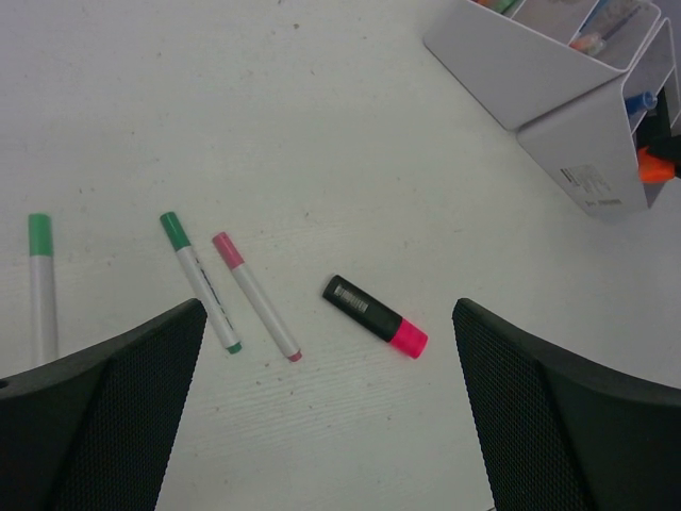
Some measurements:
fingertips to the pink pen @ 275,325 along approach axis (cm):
10.7
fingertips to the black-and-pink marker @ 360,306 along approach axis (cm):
13.1
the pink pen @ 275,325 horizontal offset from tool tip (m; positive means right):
-0.050
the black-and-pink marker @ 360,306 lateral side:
right
